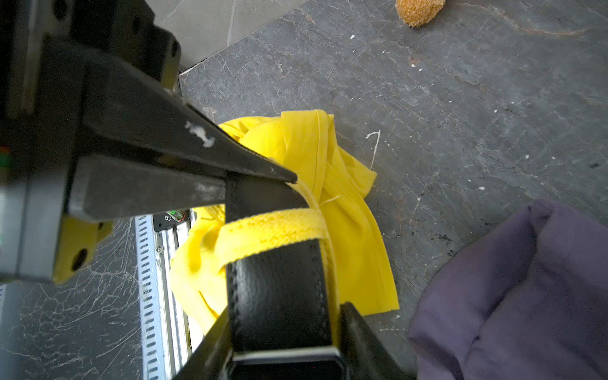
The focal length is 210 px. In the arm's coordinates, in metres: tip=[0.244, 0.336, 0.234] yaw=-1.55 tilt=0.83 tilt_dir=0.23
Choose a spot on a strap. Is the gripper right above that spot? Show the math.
Strap: at (277, 297)
Going straight down, the gripper lands at: (294, 311)
Offset right in the picture ≈ -0.001 m
Offset up in the picture ≈ 0.008 m
Picture right, in the arm's axes = (cos(yaw), sin(yaw)) = (cos(-1.55), sin(-1.55)) = (0.021, -1.000)
Picture up, in the arm's axes = (-sin(yaw), cos(yaw)) = (1.000, 0.021)
Move = offset right × picture right + offset up × picture up = -0.001 × (0.021, -1.000) + 0.008 × (1.000, 0.021) = (0.008, 0.001) m
Goal = tip + move = (0.244, 0.336) + (0.008, 0.001) = (0.252, 0.337) m
Length of the move = √(0.008² + 0.001²) = 0.008 m
Lined up (within 0.02 m)? 0.008 < 0.02, so yes
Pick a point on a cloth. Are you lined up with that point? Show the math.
Cloth: at (511, 315)
Going straight down, the gripper lands at: (294, 311)
Offset right in the picture ≈ 0.193 m
Offset up in the picture ≈ -0.022 m
Picture right, in the arm's axes = (cos(yaw), sin(yaw)) = (cos(-1.55), sin(-1.55)) = (0.021, -1.000)
Picture up, in the arm's axes = (-sin(yaw), cos(yaw)) = (1.000, 0.021)
Move = offset right × picture right + offset up × picture up = 0.193 × (0.021, -1.000) + (-0.022) × (1.000, 0.021) = (-0.018, -0.193) m
Goal = tip + move = (0.244, 0.336) + (-0.018, -0.193) = (0.226, 0.143) m
Length of the move = √((-0.018)² + (-0.193)²) = 0.194 m
Lined up (within 0.02 m)? 0.194 ≥ 0.02, so no
